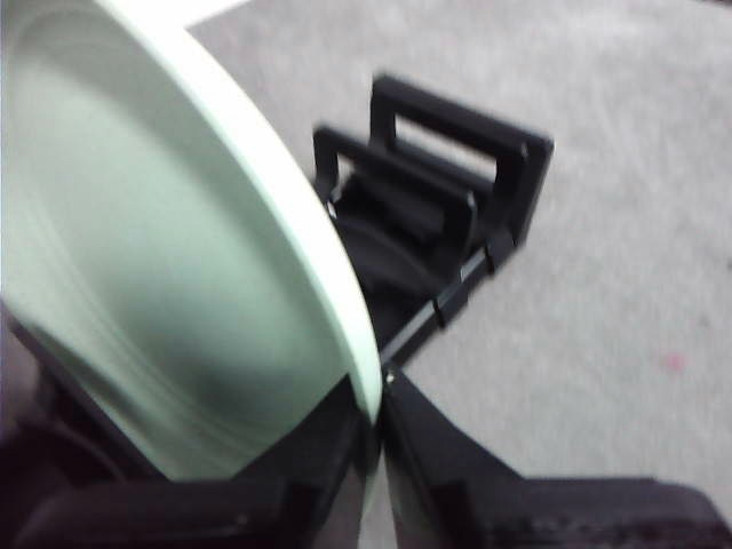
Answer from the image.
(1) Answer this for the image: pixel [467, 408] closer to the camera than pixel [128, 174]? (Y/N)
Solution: N
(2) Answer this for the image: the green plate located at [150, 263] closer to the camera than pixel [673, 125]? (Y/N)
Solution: Y
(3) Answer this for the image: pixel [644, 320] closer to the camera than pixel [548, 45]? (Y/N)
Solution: Y
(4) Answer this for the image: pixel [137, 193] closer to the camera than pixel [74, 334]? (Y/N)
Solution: Y
